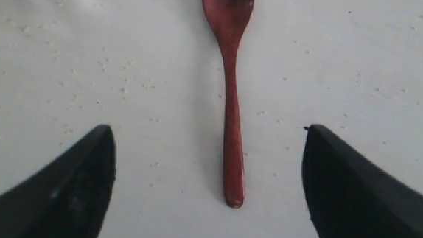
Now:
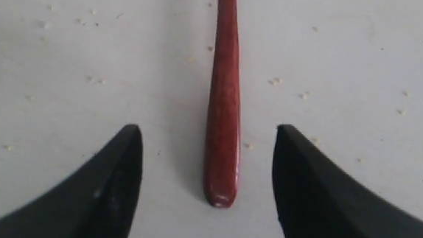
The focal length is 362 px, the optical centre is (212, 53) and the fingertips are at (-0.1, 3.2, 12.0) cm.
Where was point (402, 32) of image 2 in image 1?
[342, 76]
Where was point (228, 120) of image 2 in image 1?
[235, 143]
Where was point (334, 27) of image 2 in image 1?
[298, 77]
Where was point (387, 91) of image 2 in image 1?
[333, 114]
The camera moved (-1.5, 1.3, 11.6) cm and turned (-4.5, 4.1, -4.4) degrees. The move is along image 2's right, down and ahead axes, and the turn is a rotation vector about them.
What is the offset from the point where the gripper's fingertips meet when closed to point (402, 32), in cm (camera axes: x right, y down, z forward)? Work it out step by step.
Same point in image 1: (342, 76)
Lens distortion: small
Corrected for the turn = (342, 76) rotated by (4.5, -4.1, 4.4) degrees = (312, 56)
Shift in x = 312 - 402 = -90 px
Pixels from centre = 312 - 212 = 100 px
Depth = (focal length * move right - pixels from centre * move ahead) / shift = (362 * (-1.5) - 100 * 11.6) / (-90) = (-543 - 1160) / (-90) = -1703 / (-90) = 18.9 cm
Right of the camera = (x - centre x) * depth / focal length = (402 - 212) * 18.9 / 362 = 9.9 cm
Down from the camera = (y - centre y) * depth / focal length = (32 - 53) * 18.9 / 362 = -1.1 cm
From the fingertips = (right, down, depth) - fingertips = (9.9, -1.1, 18.9) - (-0.1, 3.2, 12.0) = (10.0, -4.3, 6.9) cm
Between the fingers? no
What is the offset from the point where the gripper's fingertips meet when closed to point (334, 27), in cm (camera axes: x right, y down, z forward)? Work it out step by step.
Same point in image 1: (298, 77)
Lens distortion: small
Corrected for the turn = (298, 77) rotated by (4.5, -4.1, 4.4) degrees = (270, 54)
Shift in x = 270 - 334 = -64 px
Pixels from centre = 270 - 212 = 58 px
Depth = (focal length * move right - pixels from centre * move ahead) / shift = (362 * (-1.5) - 58 * 11.6) / (-64) = (-543 - 672.8) / (-64) = -1215.8 / (-64) = 19.0 cm
Right of the camera = (x - centre x) * depth / focal length = (334 - 212) * 19.0 / 362 = 6.4 cm
Down from the camera = (y - centre y) * depth / focal length = (27 - 53) * 19.0 / 362 = -1.4 cm
From the fingertips = (right, down, depth) - fingertips = (6.4, -1.4, 19.0) - (-0.1, 3.2, 12.0) = (6.5, -4.6, 7.0) cm
Between the fingers? no
